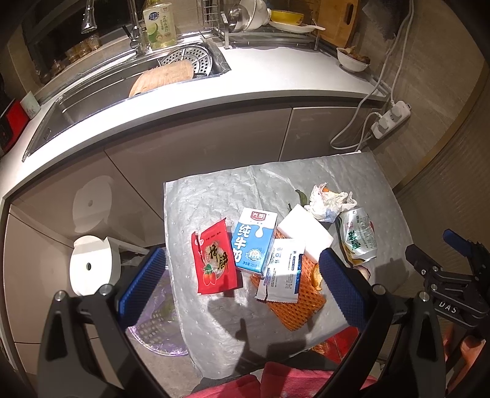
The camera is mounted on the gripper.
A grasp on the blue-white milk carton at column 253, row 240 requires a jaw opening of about 67 millimeters.
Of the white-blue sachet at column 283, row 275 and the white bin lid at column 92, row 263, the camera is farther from the white bin lid.
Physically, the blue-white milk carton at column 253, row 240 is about 107 millimeters in length.
